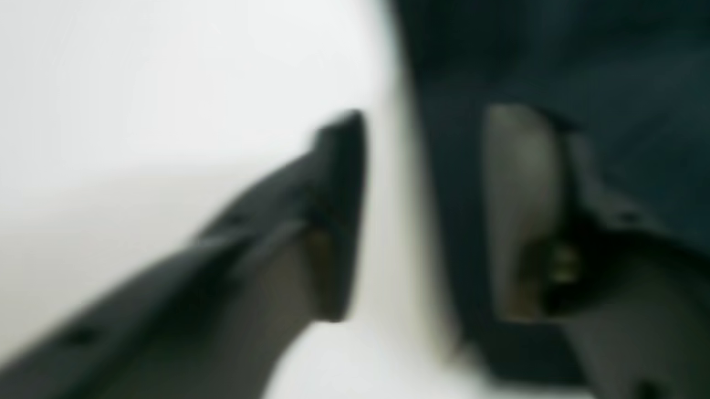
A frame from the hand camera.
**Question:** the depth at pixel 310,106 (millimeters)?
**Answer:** roughly 225 mm

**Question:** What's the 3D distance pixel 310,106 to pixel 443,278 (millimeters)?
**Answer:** roughly 96 mm

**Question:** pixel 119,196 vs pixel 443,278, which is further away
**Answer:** pixel 119,196

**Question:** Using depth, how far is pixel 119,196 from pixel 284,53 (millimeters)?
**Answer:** roughly 117 mm

